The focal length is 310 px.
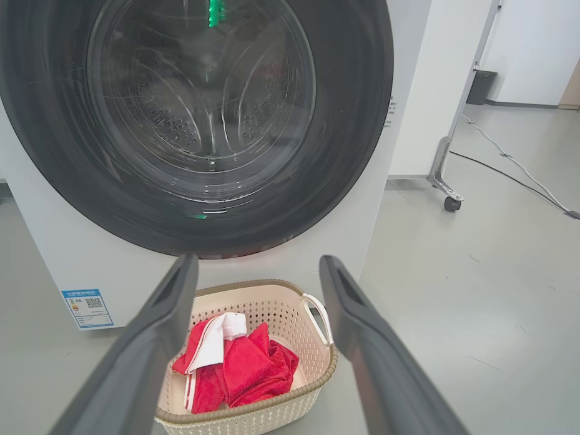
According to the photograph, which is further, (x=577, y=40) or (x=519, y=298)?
(x=577, y=40)

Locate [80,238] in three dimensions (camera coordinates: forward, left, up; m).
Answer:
(0.455, 0.335, -0.034)

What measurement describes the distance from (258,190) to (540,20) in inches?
138.82

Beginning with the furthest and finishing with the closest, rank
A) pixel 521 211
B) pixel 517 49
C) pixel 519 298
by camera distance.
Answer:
pixel 517 49 → pixel 521 211 → pixel 519 298

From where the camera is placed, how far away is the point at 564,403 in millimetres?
554

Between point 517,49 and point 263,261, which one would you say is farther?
point 517,49

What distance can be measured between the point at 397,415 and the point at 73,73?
18.02 inches

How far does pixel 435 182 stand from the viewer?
1.270 m

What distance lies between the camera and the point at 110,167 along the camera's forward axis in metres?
0.398

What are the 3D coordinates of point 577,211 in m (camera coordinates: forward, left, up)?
(1.264, -1.147, 0.023)

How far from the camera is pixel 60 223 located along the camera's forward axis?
435mm

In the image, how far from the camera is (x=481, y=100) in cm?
305.9

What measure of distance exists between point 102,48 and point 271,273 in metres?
0.434

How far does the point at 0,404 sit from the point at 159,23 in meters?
0.655

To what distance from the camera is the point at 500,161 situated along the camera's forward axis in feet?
5.635

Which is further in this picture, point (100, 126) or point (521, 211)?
point (521, 211)

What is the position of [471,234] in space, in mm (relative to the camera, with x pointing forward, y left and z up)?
(1058, -607, -60)

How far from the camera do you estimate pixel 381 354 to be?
0.215ft

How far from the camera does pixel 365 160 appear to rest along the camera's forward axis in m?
0.444

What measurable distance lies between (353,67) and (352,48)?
0.020m

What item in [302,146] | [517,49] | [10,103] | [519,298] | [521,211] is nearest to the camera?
[10,103]

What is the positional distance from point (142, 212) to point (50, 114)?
0.161 meters

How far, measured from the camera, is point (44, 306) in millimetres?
630
